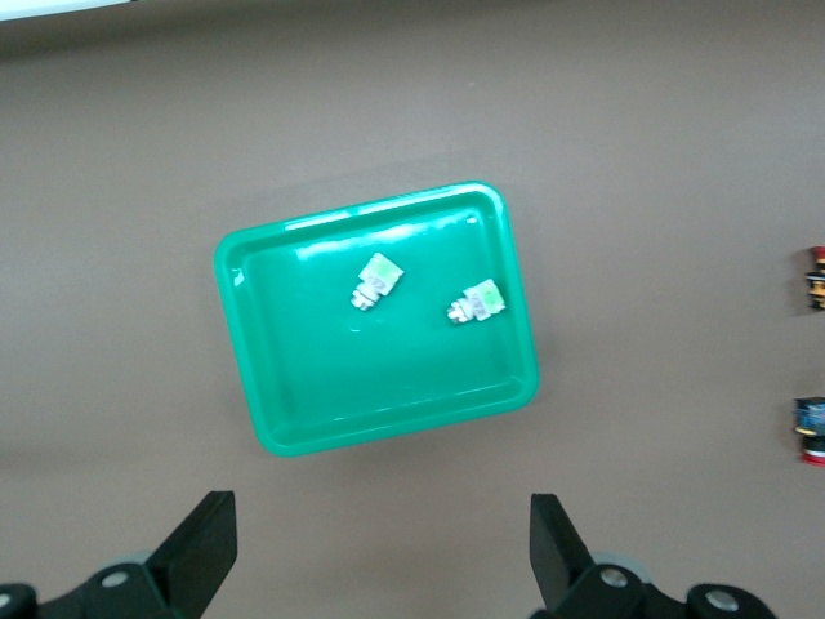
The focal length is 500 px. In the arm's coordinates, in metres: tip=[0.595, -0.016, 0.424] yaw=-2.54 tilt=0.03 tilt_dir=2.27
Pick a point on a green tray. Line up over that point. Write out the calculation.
Green tray: pixel (374, 386)
Going straight down, the gripper lands at: (407, 324)
Offset right in the picture ~ -0.040 m
Offset up in the picture ~ -0.073 m
Picture right, in the arm's axes = (cos(yaw), sin(yaw)) = (cos(-2.54), sin(-2.54)) = (-0.824, -0.566)
Picture up, in the arm's axes = (-sin(yaw), cos(yaw)) = (0.566, -0.824)
Move = offset right * picture right + offset up * picture up = -0.040 * (-0.824, -0.566) + (-0.073) * (0.566, -0.824) = (-0.008, 0.083) m
New position = tip + move = (0.595, -0.016) + (-0.008, 0.083) = (0.587, 0.067) m
Distance to move = sqrt((-0.008)**2 + 0.083**2) = 0.083 m
Lined up before the move (within 0.02 m)? 0.083 >= 0.02, so no
